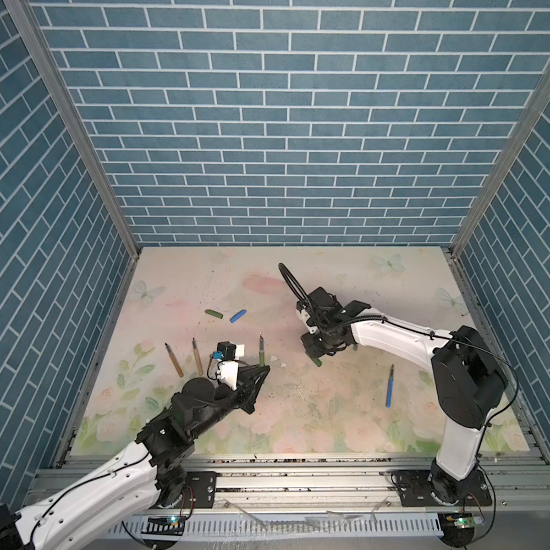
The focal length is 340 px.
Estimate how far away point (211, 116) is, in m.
0.897
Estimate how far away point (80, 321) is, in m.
0.943
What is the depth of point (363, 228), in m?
1.195
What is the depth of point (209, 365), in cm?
64.7
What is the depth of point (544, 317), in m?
0.857
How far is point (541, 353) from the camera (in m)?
0.869
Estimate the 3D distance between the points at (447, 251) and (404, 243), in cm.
16.9
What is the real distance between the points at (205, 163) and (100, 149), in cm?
29.8
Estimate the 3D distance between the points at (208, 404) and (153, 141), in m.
0.754
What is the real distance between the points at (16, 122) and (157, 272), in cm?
57.4
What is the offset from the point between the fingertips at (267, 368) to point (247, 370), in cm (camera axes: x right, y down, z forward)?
-4.3, -0.5, -3.2
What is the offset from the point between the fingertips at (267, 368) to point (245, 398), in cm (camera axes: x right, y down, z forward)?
-3.9, 3.1, -9.9
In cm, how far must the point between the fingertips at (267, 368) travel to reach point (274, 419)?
18.7
